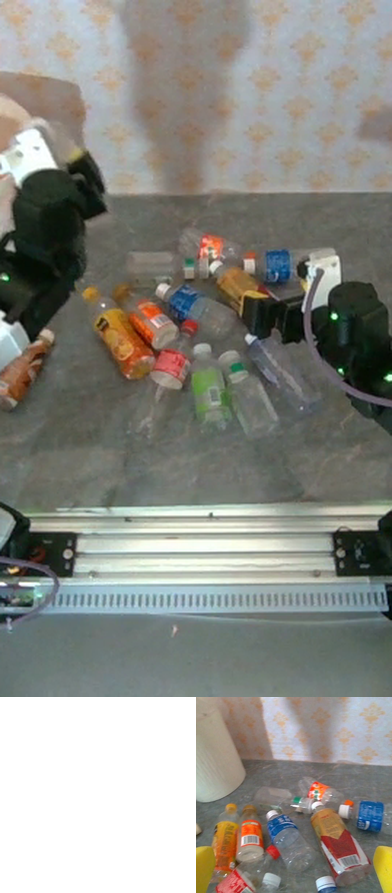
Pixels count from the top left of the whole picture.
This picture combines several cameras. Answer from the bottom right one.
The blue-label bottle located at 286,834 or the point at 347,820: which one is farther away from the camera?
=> It's the point at 347,820.
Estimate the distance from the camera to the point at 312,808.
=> Roughly 39.2 centimeters from the viewpoint.
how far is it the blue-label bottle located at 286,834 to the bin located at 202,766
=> About 31.1 centimeters.
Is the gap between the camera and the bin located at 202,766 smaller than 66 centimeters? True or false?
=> true
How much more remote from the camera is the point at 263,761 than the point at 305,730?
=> Something like 15.1 centimeters.
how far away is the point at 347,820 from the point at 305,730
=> 32.6 centimeters or so.
